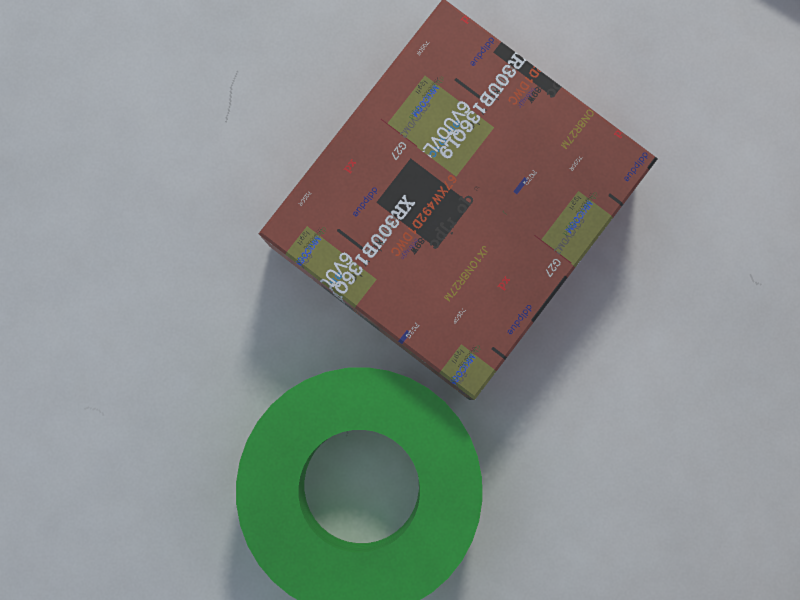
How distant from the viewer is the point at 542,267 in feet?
0.962

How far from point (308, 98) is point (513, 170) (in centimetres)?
6.8

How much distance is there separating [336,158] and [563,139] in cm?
6.0

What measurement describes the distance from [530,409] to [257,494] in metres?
0.080

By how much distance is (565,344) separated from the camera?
12.57 inches

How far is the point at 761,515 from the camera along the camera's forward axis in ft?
1.035

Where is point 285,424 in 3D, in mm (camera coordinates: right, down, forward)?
(-30, 33, 299)

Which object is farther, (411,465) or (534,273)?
(411,465)

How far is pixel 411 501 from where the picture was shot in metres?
0.316

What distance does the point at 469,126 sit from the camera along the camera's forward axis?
296 millimetres

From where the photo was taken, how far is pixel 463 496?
297 millimetres

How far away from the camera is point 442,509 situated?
297 millimetres

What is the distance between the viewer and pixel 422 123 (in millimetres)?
296

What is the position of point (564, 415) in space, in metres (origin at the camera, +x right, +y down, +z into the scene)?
(0.046, 0.032, 0.318)

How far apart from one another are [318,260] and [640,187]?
9.7 cm

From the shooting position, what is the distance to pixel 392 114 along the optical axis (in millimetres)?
297

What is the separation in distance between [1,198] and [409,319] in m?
0.125

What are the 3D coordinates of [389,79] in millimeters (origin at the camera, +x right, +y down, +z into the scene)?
(-3, -58, 297)

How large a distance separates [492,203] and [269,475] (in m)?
0.092
